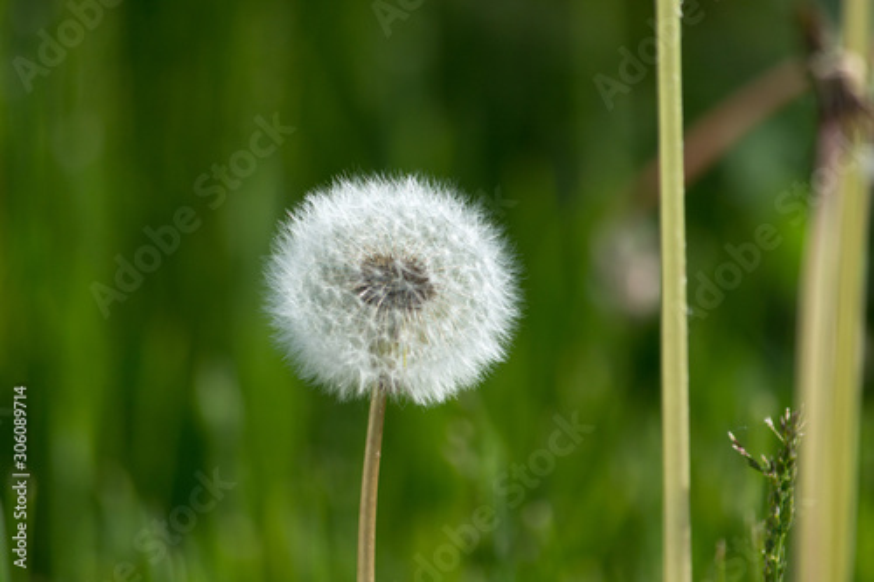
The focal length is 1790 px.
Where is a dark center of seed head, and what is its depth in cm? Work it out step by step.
Position in the image: (394, 284)
Endpoints: (360, 277), (432, 291)
Span in the image = sqrt((432 - 360)**2 + (291 - 277)**2) = 73 px
True span ~ 1.4 cm
Depth = focal length * true span / span in the image = 1790 * 1.4 / 73 = 34.3 cm
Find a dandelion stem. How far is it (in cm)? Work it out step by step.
Position in the image: (371, 486)
Endpoints: (364, 581), (378, 385)
Span in the image = sqrt((378 - 364)**2 + (581 - 385)**2) = 196 px
True span ~ 3.2 cm
Depth = focal length * true span / span in the image = 1790 * 3.2 / 196 = 29.2 cm
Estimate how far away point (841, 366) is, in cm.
36.5
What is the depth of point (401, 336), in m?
0.33
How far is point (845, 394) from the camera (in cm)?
36.3
